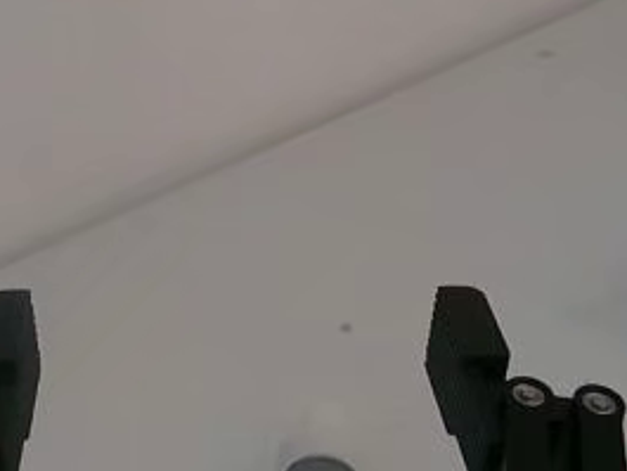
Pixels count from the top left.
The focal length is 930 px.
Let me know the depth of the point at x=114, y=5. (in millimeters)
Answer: 447 mm
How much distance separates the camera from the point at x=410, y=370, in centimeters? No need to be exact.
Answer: 41 cm
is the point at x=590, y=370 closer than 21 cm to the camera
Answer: No
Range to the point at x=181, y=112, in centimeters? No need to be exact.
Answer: 50 cm
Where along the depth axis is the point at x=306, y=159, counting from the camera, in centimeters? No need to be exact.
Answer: 55 cm
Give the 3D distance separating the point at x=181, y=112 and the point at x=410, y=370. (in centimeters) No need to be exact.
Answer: 19 cm
